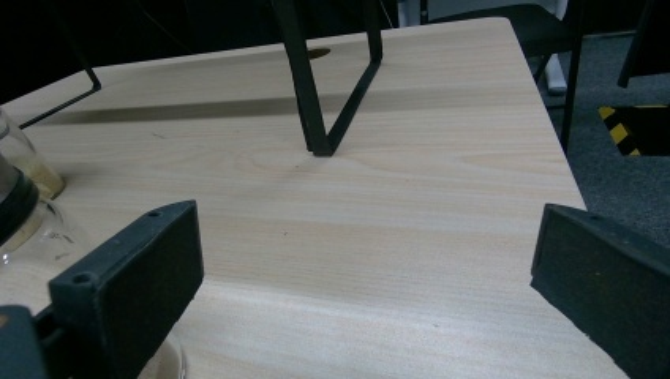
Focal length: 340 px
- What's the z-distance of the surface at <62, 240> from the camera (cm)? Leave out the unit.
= 9.4
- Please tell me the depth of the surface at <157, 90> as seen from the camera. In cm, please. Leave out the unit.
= 47.8
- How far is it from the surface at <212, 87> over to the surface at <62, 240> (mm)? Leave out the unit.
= 381
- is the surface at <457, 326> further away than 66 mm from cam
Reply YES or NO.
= YES
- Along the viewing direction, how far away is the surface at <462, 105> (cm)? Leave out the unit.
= 27.5
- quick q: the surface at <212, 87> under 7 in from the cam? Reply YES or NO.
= NO
